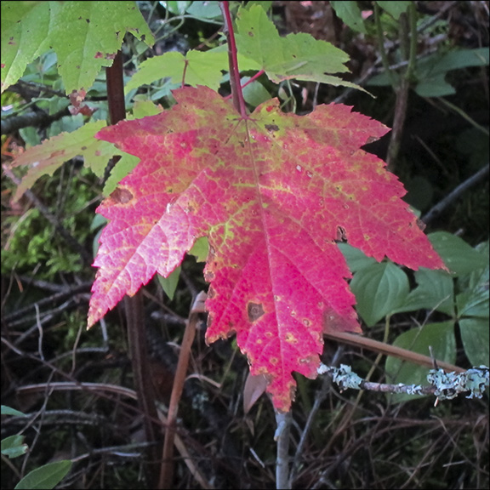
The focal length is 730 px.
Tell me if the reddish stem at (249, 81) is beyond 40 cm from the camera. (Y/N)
N
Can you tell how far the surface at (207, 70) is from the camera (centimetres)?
24.0
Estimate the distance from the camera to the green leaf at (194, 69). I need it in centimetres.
24.0
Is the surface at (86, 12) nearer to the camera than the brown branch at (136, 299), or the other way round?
surface at (86, 12)
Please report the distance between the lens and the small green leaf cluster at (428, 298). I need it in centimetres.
28.8
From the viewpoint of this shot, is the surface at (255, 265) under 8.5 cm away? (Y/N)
N
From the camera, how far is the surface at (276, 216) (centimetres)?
19.7
